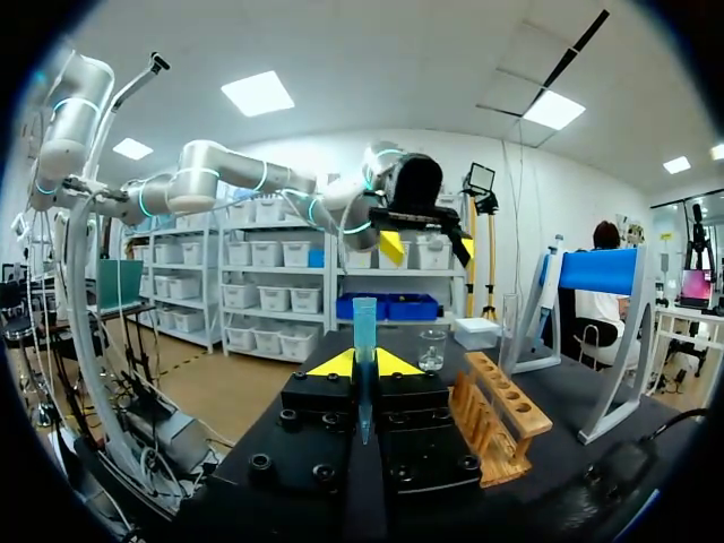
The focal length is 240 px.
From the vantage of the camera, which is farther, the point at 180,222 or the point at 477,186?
the point at 180,222

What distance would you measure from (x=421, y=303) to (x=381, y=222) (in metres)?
1.690

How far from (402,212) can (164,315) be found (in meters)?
3.336

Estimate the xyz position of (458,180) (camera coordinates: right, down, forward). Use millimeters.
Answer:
(1050, -964, 2471)

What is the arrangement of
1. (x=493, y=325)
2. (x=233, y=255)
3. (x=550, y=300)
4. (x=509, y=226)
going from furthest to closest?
(x=509, y=226) → (x=233, y=255) → (x=493, y=325) → (x=550, y=300)

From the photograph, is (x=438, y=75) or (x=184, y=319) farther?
(x=184, y=319)

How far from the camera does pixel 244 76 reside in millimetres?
1429

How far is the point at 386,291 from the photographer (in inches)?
99.32

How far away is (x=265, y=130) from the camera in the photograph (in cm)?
246.6

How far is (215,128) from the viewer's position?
2.194 metres

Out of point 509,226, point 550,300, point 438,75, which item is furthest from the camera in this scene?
point 509,226

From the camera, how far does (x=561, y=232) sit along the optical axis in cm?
235.7

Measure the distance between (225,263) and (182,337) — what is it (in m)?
1.149

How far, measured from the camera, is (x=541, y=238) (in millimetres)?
2381

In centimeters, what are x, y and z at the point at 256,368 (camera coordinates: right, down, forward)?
(-104.3, 97.6, 193.3)

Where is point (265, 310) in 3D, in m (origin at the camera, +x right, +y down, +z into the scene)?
(-0.965, 0.435, 2.102)

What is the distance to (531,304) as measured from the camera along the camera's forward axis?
0.422 meters

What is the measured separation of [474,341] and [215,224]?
266.9 centimetres

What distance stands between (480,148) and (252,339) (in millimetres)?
3348

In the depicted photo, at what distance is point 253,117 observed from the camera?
7.015 feet

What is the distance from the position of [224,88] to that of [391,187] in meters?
2.350

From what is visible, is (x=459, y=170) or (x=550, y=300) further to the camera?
(x=459, y=170)

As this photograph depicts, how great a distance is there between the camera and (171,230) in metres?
2.176
